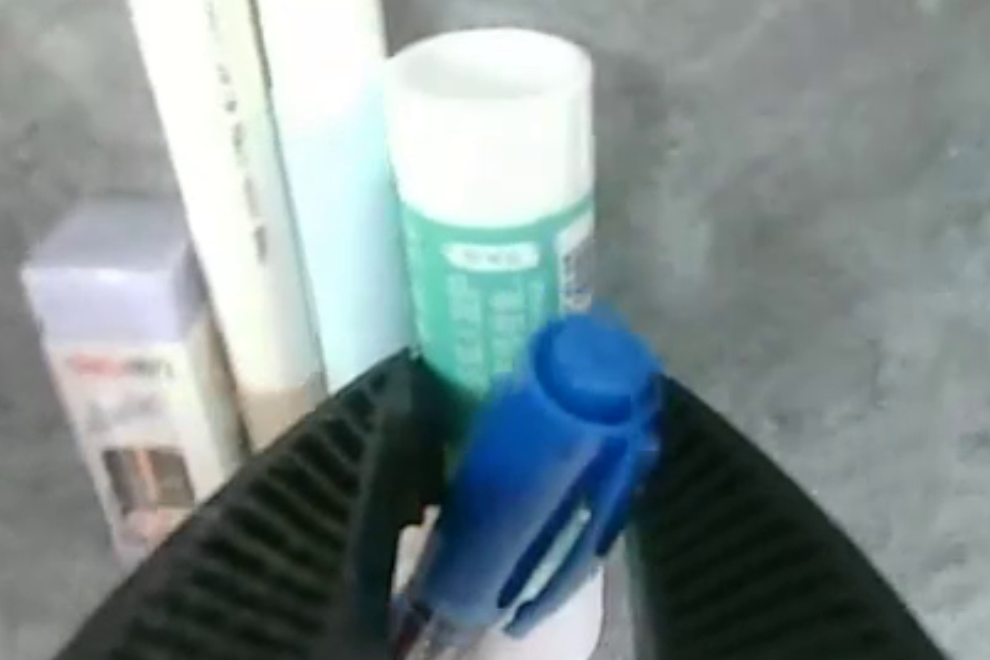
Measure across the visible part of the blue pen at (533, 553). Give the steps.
Actual size ≈ 1.6 cm
Edge pixels: (440, 505), (585, 580)
Size in the image = √((585 − 440)² + (580 − 505)²) = 163 px
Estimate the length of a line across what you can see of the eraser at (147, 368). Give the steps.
Actual size ≈ 1.9 cm
Edge pixels: (60, 396), (219, 346)
Size in the image = √((219 − 60)² + (396 − 346)²) = 167 px
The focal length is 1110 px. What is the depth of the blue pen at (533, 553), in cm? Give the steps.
Depth = focal length × actual size ÷ size in the image = 1110 × 1.6 ÷ 163 = 10.9 cm
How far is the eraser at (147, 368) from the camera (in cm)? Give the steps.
Depth = focal length × actual size ÷ size in the image = 1110 × 1.9 ÷ 167 = 12.6 cm
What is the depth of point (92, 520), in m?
0.152
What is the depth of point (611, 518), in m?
0.105
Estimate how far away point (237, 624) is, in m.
0.089
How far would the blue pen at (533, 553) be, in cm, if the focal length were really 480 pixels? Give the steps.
Depth = focal length × actual size ÷ size in the image = 480 × 1.6 ÷ 163 = 4.7 cm
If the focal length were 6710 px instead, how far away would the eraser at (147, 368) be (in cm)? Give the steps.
Depth = focal length × actual size ÷ size in the image = 6710 × 1.9 ÷ 167 = 76.3 cm
